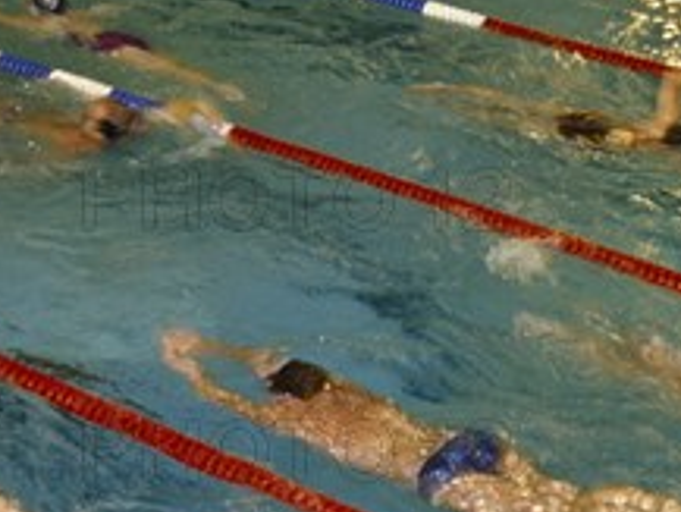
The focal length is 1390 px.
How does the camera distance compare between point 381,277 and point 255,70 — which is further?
point 255,70

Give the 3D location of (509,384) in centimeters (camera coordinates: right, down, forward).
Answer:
(53, 41, 437)

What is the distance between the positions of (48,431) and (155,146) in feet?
5.58

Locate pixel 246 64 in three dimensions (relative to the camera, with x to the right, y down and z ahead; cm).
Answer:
(-41, -84, 619)

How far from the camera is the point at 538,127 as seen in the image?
225 inches

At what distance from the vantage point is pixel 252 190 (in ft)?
17.4

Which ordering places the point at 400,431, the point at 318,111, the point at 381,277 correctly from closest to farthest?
the point at 400,431 → the point at 381,277 → the point at 318,111

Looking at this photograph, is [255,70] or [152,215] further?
[255,70]

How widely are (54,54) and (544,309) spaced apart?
2.67 m

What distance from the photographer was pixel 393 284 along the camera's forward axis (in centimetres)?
481

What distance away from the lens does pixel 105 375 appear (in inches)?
172

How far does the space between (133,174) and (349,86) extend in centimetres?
117

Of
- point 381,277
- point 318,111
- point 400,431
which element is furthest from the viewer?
point 318,111

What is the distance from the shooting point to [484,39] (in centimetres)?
646

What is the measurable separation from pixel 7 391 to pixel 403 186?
175cm

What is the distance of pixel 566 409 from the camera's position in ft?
14.0

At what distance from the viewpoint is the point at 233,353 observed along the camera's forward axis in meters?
4.44

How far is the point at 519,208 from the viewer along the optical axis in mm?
5171

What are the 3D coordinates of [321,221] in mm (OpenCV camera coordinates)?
(-68, -126, 5138)

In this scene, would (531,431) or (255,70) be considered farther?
(255,70)

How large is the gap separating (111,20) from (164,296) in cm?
218

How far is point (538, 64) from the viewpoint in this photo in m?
6.25

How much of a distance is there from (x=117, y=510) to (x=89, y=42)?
2.88 meters
